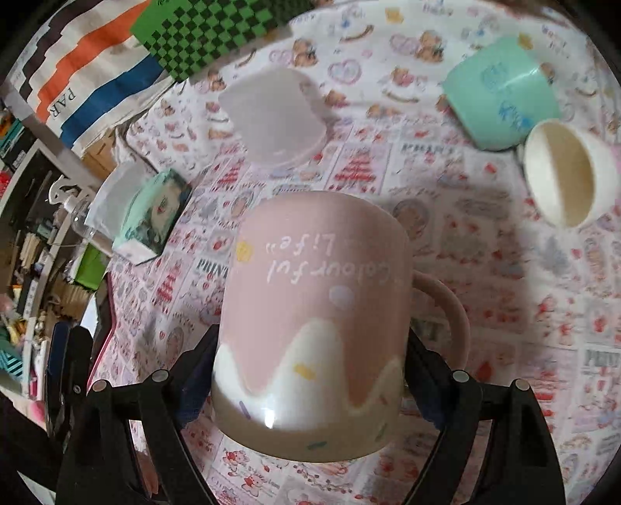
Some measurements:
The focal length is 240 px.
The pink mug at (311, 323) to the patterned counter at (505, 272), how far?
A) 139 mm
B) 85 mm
A
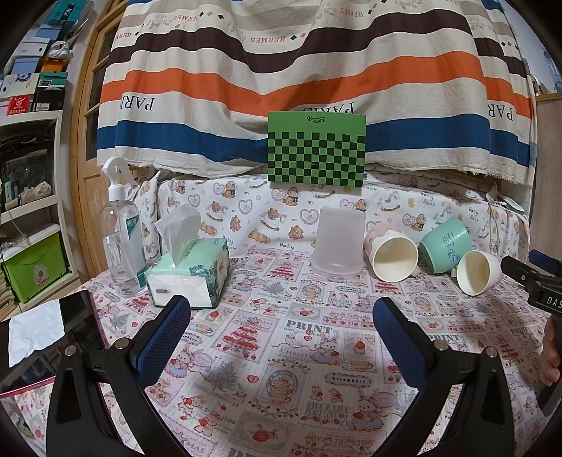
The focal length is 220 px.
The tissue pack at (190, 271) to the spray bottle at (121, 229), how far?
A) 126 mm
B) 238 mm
A
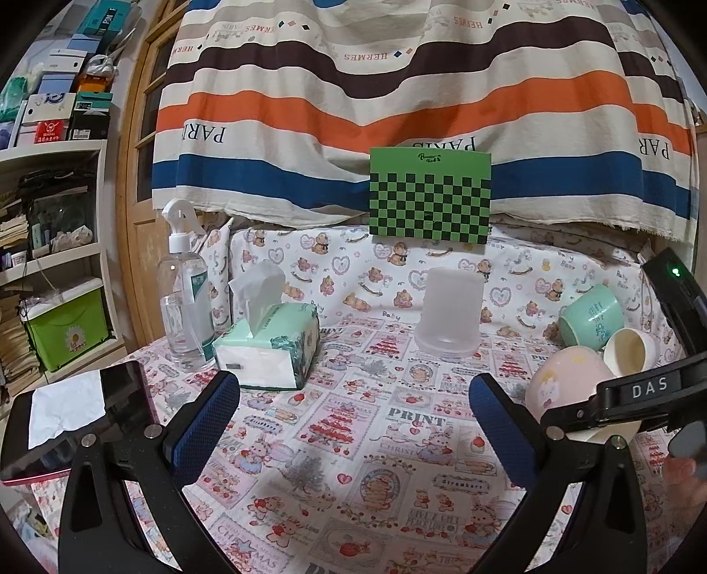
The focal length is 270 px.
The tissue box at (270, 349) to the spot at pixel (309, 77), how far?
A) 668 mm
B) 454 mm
B
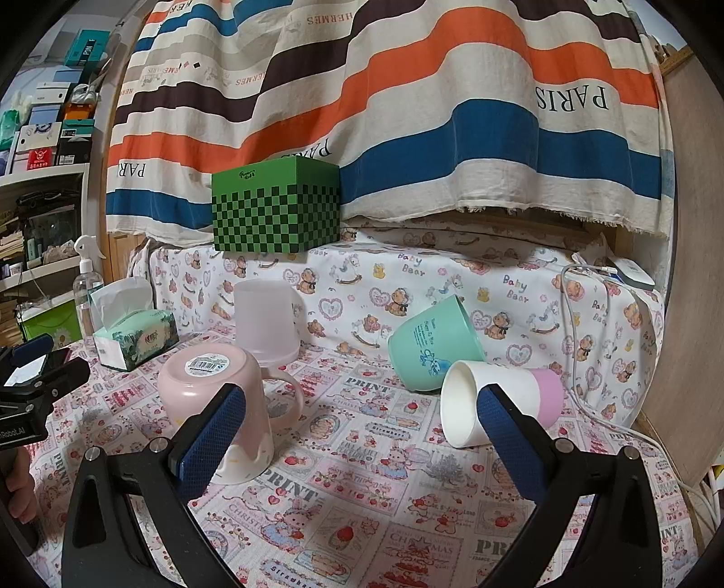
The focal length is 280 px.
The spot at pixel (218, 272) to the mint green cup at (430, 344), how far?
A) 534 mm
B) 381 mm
B
